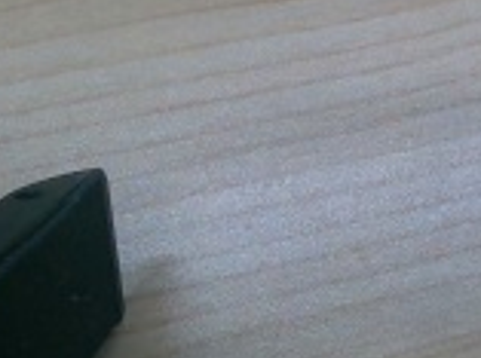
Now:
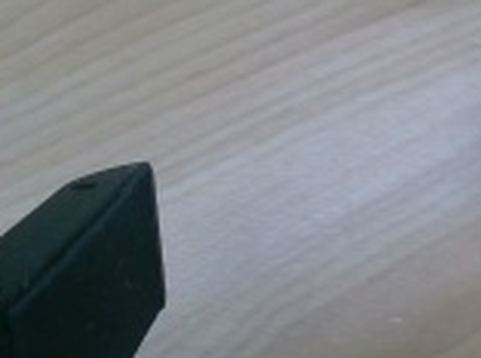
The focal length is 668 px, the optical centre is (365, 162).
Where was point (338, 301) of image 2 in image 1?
out of view
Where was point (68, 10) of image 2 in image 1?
out of view
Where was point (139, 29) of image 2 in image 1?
out of view
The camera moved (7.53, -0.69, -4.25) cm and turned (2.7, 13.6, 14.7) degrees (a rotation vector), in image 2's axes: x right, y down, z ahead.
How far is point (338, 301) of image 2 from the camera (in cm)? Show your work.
Match in image 1: out of view, so can't triangulate
Depth ≈ 15.1 cm
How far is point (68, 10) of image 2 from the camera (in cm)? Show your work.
Match in image 1: out of view, so can't triangulate
Depth ≈ 18.4 cm
